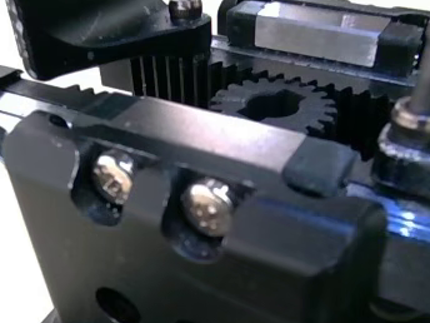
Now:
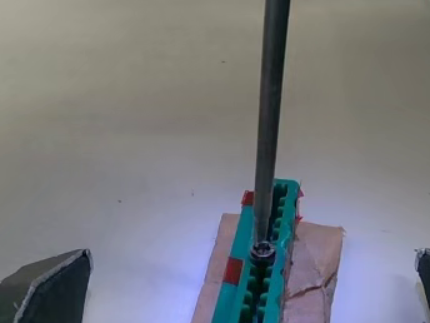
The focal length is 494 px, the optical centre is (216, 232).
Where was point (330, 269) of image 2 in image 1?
out of view
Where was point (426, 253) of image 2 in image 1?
out of view
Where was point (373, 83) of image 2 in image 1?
out of view
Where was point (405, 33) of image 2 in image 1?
out of view
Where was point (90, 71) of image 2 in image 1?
hidden
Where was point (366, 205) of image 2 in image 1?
out of view
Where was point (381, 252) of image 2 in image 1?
out of view
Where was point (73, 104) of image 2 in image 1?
hidden
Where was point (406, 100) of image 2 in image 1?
out of view
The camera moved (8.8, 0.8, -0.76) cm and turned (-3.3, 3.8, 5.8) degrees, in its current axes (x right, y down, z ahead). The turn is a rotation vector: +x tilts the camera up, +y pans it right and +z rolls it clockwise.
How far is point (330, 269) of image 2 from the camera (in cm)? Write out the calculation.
In image 1: out of view, so can't triangulate
Depth ≈ 10.9 cm
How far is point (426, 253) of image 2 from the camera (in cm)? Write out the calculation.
In image 1: out of view, so can't triangulate
Depth ≈ 10.1 cm
